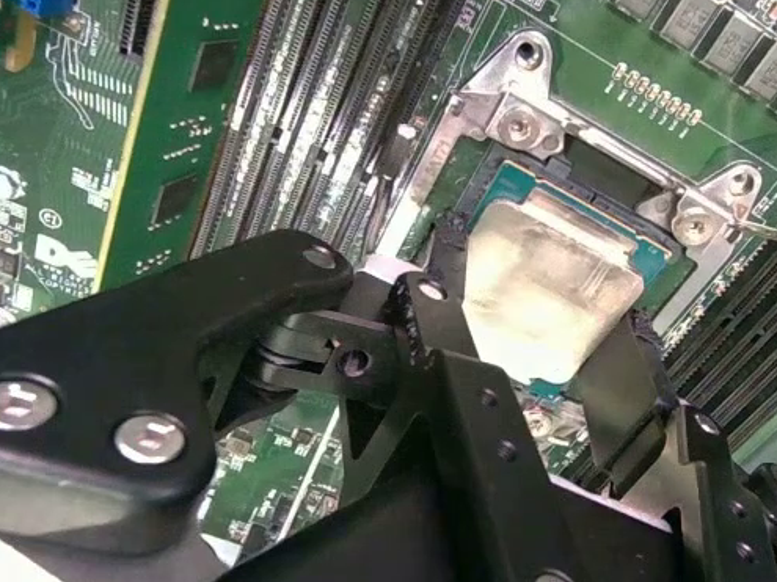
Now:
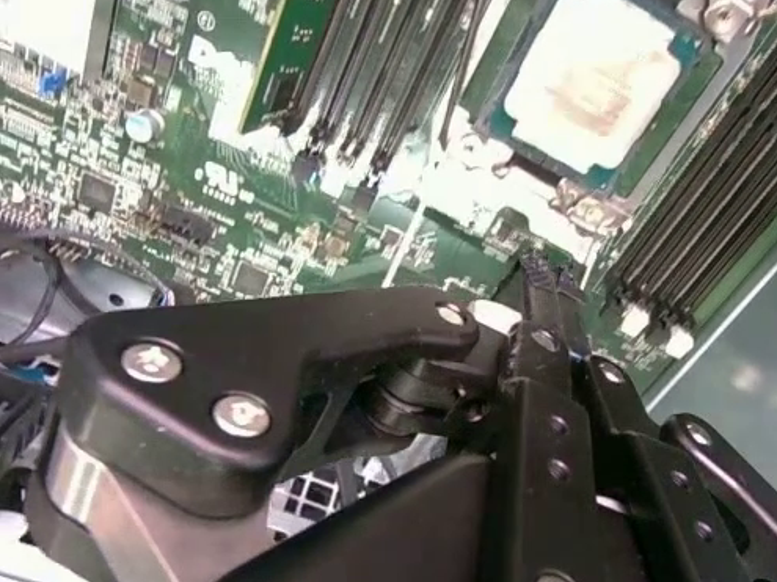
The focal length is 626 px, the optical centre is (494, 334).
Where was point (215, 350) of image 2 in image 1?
on the gripper
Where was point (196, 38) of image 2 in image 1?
[42, 237]
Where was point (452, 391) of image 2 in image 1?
moved
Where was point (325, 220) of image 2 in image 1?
hidden
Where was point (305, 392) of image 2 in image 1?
on the gripper
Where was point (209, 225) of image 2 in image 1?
hidden
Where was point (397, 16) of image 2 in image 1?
[286, 214]
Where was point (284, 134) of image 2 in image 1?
hidden
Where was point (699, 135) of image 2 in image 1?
[668, 339]
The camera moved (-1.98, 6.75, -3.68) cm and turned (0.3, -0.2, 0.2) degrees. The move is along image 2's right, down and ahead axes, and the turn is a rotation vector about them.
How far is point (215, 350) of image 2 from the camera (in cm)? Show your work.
In image 1: it moves with the camera, so can't triangulate
Depth ≈ 7.6 cm
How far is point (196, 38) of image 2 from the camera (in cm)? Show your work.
In image 1: (42, 237)
Lens distortion: small
With the camera's turn undone = (42, 237) rotated by (-0.3, 0.2, -0.2) degrees = (45, 242)
Shift in y = 242 - 38 = 204 px
Pixels from centre = 242 - 334 = -92 px
Depth = (focal length · move down - pixels from centre · move ahead) / shift = (626 · 6.75 - (-92) · (-3.68)) / 204 = (4225.5 - 338.56) / 204 = 3886.94 / 204 = 19.1 cm
